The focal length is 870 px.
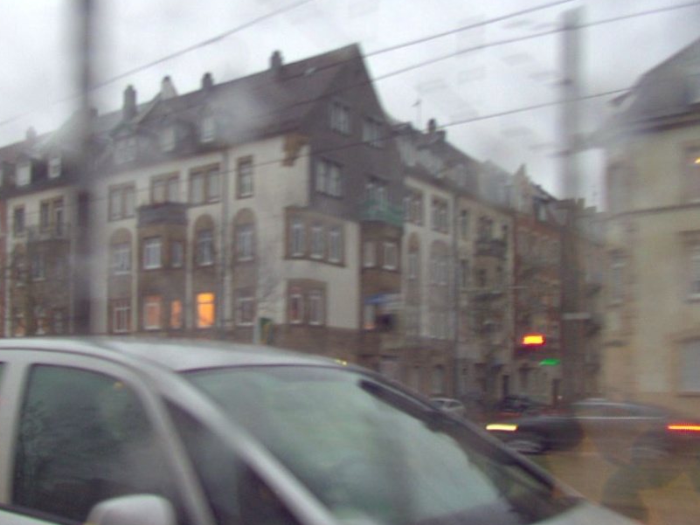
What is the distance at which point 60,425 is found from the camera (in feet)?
12.4

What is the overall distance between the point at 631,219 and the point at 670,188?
5.74ft

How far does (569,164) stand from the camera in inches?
688

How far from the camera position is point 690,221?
36.1 meters

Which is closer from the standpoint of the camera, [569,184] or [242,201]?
[569,184]

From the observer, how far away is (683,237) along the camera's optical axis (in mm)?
36158

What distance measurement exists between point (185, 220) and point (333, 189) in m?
8.70

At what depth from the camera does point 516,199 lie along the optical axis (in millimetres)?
70578

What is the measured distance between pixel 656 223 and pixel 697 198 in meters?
1.64

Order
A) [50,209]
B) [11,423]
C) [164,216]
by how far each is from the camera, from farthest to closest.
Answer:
[50,209] > [164,216] > [11,423]

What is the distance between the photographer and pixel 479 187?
103 ft

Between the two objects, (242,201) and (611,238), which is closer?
(611,238)

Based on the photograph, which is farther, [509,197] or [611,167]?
[509,197]

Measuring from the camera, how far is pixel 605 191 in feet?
128

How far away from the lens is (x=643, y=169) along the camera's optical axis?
3730 centimetres

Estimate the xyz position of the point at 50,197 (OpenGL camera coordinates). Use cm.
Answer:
(-2041, 436, -5774)

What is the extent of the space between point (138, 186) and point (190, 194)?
14.5 ft

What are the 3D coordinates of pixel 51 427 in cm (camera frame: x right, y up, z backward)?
(-136, -72, -377)

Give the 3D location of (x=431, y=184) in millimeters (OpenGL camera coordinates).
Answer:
(4968, 4757, -58931)

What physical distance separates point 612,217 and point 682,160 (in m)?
3.42

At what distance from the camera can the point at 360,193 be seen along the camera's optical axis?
168 ft

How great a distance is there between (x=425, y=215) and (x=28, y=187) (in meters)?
27.6

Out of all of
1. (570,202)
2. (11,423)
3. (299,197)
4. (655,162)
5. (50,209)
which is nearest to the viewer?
(11,423)
